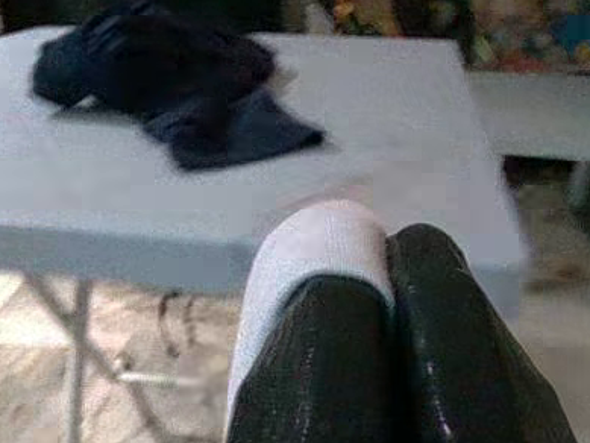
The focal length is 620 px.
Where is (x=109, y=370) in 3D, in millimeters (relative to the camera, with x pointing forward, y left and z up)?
(1038, 305, -246)

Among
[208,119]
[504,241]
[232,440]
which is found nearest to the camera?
[232,440]

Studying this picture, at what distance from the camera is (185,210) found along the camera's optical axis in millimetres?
382

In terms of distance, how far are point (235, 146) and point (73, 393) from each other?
1.852 ft

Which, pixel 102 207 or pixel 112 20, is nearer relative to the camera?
pixel 102 207

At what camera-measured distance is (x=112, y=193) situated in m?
0.41

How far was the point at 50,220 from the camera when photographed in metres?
0.38

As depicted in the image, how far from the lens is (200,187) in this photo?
413 millimetres

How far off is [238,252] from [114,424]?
89.5 cm

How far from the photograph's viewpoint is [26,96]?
606 millimetres

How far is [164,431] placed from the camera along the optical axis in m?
1.11

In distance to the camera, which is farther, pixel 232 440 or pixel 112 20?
pixel 112 20

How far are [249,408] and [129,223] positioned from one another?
32.3cm

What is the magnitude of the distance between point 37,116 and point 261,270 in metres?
0.52

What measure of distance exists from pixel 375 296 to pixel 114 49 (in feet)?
1.66

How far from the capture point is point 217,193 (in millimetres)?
405

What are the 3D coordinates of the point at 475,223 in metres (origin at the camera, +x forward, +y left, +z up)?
(0.388, -0.114, -0.001)

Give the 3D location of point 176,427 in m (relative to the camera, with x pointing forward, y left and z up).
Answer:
(1.121, 0.212, -0.368)

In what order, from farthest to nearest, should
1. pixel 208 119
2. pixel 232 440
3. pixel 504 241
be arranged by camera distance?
pixel 208 119 > pixel 504 241 > pixel 232 440

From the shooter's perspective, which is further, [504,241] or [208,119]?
[208,119]

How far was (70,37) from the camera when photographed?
1.813 feet

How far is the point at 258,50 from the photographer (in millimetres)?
682

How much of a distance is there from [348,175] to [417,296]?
0.37 metres
